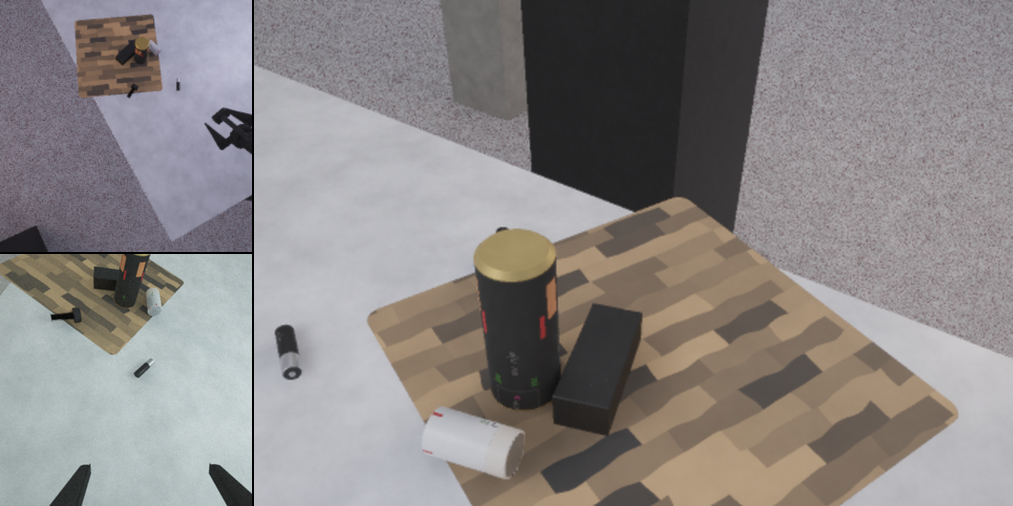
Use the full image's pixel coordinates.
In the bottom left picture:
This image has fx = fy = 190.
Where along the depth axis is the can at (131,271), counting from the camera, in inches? 14.2 inches
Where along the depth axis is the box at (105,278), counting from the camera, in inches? 17.0 inches
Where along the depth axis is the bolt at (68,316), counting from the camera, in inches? 15.0 inches
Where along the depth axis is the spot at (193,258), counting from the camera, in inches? 24.0 inches
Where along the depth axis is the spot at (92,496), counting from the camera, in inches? 10.9 inches
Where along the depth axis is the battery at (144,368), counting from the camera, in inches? 14.6 inches
